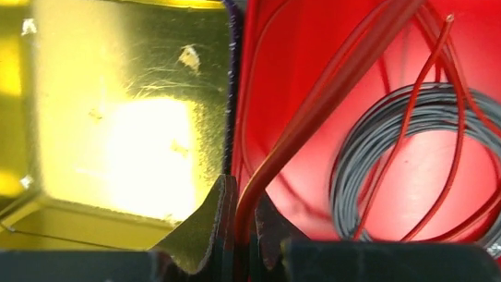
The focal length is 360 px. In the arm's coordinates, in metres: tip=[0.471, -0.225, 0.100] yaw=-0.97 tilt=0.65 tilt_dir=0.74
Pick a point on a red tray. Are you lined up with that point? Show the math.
Red tray: pixel (494, 2)
Where the gripper would land if it went straight down: (253, 144)
Error right in the image ≈ 0.125 m
Error up in the image ≈ 0.082 m
Image right, in the arm's axes = (cos(yaw), sin(yaw)) = (cos(-0.97), sin(-0.97)) = (0.565, -0.825)
Image up, in the arm's axes = (-sin(yaw), cos(yaw)) = (0.825, 0.565)
Move = error right × image right + error up × image up = 0.125 × (0.565, -0.825) + 0.082 × (0.825, 0.565) = (0.138, -0.057) m
New position = tip + move = (0.471, -0.225) + (0.138, -0.057) = (0.609, -0.282) m
Length of the move = √(0.138² + (-0.057)²) = 0.149 m
Lined up (within 0.02 m)? 0.149 ≥ 0.02, so no
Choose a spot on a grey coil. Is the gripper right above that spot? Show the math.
Grey coil: pixel (375, 132)
Where the gripper would land if it went straight down: (253, 144)
Error right in the image ≈ 0.070 m
Error up in the image ≈ 0.012 m
Image right, in the arm's axes = (cos(yaw), sin(yaw)) = (cos(-0.97), sin(-0.97)) = (0.565, -0.825)
Image up, in the arm's axes = (-sin(yaw), cos(yaw)) = (0.825, 0.565)
Move = error right × image right + error up × image up = 0.070 × (0.565, -0.825) + 0.012 × (0.825, 0.565) = (0.049, -0.051) m
New position = tip + move = (0.471, -0.225) + (0.049, -0.051) = (0.520, -0.276) m
Length of the move = √(0.049² + (-0.051)²) = 0.071 m
Lined up (within 0.02 m)? 0.071 ≥ 0.02, so no
